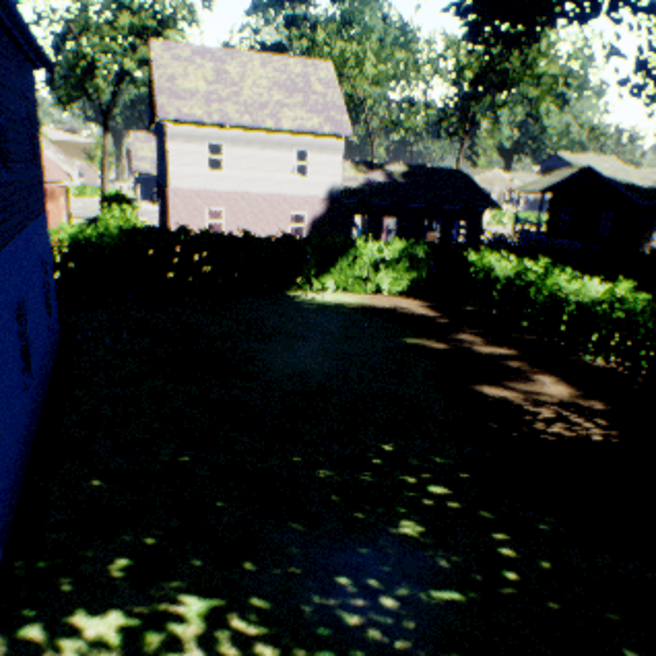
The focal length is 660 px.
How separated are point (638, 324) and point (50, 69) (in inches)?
642

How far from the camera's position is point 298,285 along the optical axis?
2943cm

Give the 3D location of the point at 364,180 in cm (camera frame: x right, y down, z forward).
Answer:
(229, -893, 4450)

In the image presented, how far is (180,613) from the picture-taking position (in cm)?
728

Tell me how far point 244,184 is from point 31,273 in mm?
27694

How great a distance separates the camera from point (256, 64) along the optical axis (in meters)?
43.5

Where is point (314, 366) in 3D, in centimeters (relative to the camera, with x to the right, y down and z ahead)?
(-37, 116, 1811)

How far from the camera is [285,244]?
94.5 ft

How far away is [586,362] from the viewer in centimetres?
2060

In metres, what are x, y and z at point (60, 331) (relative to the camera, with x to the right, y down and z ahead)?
(-7.99, 0.25, 20.07)

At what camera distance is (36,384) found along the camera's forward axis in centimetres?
1303

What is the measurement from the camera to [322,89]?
43.7 meters

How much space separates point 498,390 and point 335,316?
9.14 m

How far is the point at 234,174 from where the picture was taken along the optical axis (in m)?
40.3

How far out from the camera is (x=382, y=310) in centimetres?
2670
